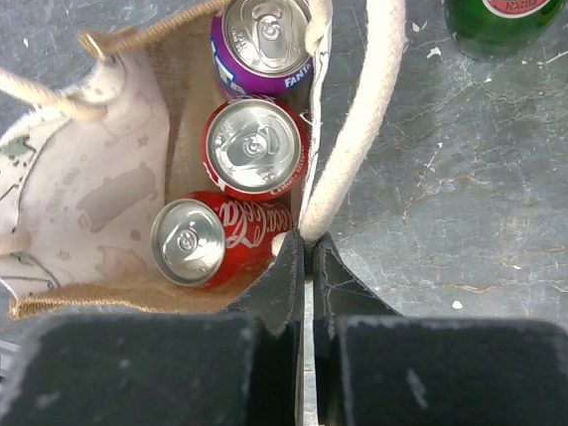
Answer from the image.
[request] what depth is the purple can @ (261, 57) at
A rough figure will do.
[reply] 9 in
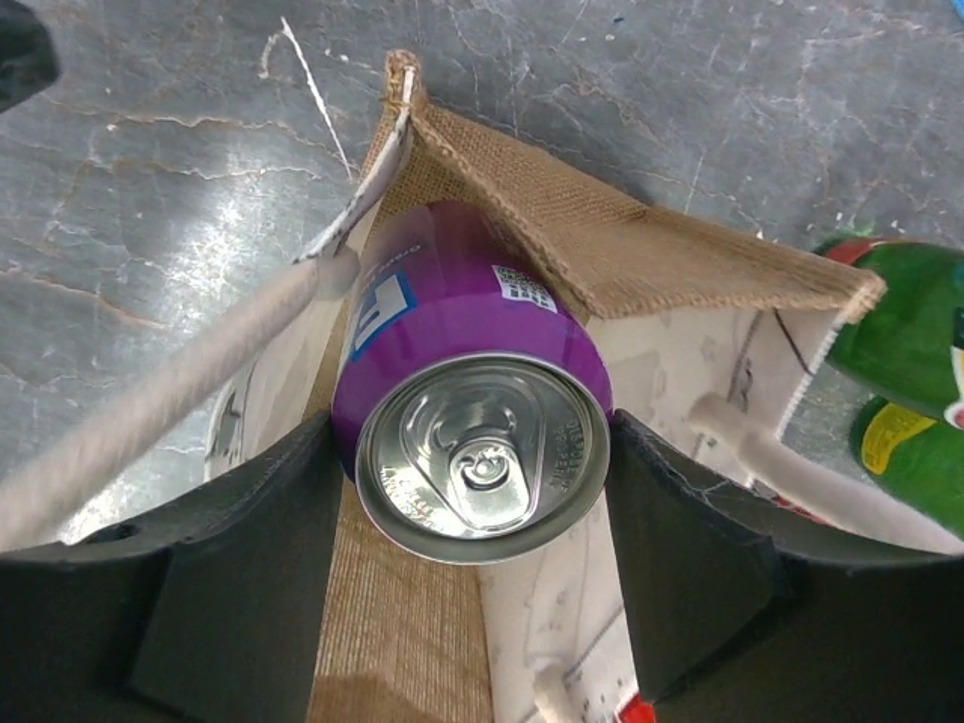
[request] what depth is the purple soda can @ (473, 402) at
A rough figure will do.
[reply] 5 in
